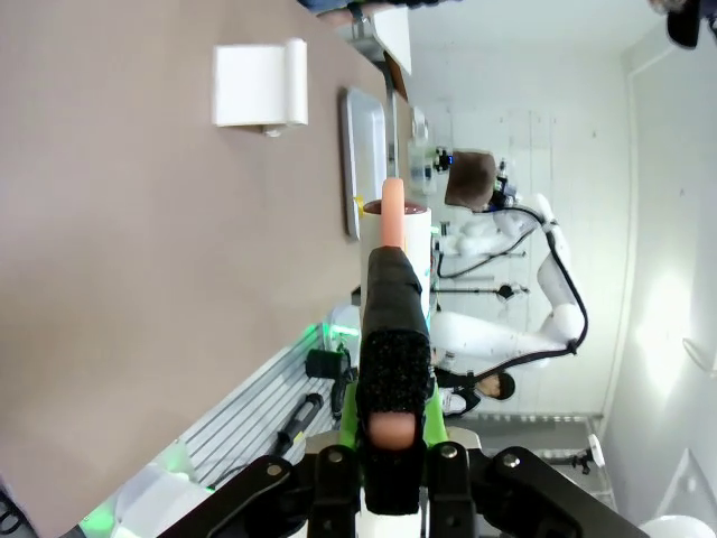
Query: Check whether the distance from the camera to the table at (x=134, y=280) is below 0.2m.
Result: No.
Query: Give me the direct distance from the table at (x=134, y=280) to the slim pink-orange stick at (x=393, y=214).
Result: 0.28m.
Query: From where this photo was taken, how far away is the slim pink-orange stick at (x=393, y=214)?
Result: 0.19m.
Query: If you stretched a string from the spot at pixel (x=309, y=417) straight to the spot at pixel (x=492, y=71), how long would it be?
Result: 3.53m.
